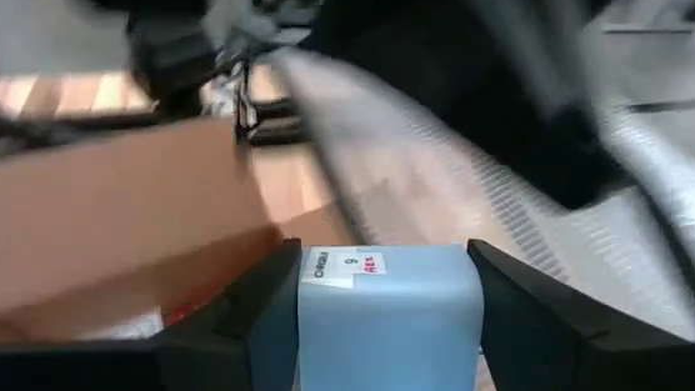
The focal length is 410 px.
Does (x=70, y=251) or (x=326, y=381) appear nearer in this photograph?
(x=326, y=381)

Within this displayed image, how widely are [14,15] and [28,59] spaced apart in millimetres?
478

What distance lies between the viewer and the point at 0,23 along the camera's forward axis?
208.5 cm

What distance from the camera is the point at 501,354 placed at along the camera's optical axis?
0.08 meters

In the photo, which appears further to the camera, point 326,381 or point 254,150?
point 254,150

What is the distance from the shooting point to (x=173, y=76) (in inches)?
16.62

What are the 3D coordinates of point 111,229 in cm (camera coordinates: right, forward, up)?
(-17.9, 30.8, -2.6)

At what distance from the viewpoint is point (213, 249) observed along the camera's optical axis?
12.82 inches

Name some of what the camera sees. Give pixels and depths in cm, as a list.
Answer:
- pale blue packet (386, 309): 8.9 cm

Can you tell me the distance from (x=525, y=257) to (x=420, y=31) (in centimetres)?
40.6

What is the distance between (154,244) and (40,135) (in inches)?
10.47

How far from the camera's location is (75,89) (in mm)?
578

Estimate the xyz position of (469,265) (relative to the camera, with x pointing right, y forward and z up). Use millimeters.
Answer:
(29, 96, -16)

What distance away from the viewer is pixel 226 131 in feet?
1.16

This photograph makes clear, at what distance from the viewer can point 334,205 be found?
0.48 m

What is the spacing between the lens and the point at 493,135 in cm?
9.8

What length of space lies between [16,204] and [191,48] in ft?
0.72

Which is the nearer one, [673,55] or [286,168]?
[286,168]
